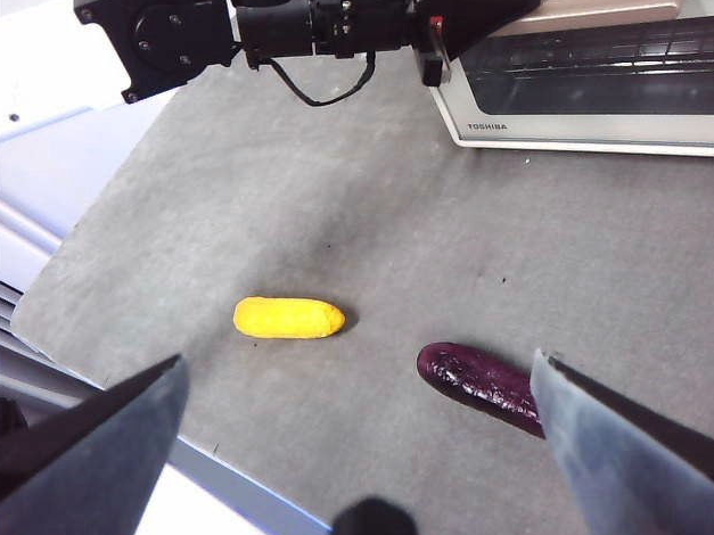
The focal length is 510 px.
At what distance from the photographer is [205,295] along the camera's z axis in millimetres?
653

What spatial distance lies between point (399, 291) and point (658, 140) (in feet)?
0.864

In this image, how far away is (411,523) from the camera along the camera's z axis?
9.2 cm

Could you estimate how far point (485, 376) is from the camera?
0.397m

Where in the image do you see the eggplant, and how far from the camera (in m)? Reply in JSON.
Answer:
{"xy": [482, 386], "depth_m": 0.396}

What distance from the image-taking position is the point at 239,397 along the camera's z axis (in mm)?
543

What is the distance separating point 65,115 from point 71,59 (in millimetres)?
34

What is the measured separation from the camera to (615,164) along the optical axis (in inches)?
18.83

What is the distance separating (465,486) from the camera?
0.210ft

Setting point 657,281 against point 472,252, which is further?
point 472,252

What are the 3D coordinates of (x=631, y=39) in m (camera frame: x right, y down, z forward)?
(0.195, -0.162, 0.362)

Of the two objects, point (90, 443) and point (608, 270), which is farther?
point (608, 270)

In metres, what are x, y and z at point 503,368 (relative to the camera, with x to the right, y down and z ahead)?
(0.115, 0.079, 0.400)

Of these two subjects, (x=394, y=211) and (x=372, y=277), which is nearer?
(x=372, y=277)

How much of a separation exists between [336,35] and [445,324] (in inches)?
10.42

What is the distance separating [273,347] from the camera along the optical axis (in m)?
0.556

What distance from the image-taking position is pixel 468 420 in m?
0.420
